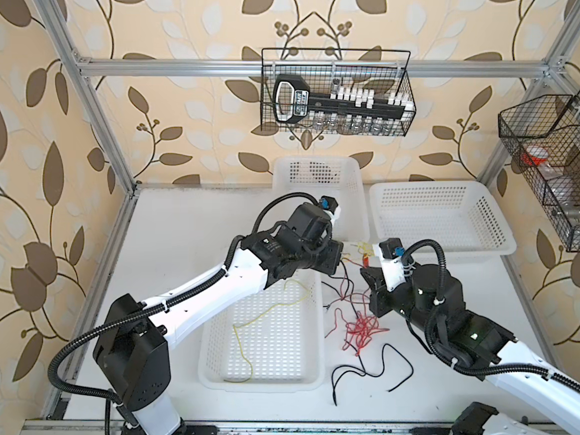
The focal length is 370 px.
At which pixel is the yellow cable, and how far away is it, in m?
(299, 301), 0.949 m
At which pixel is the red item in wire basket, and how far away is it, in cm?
(537, 161), 82.5 cm
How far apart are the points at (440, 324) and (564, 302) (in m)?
0.56
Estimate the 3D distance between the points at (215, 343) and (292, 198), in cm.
37.5
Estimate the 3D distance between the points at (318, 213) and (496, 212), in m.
0.69
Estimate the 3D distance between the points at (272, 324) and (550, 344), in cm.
70.8
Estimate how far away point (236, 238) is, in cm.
57.7
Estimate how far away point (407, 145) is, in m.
1.14
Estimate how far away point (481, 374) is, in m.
0.52
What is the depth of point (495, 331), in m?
0.55
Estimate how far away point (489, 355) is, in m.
0.52
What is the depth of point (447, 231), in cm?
111.2
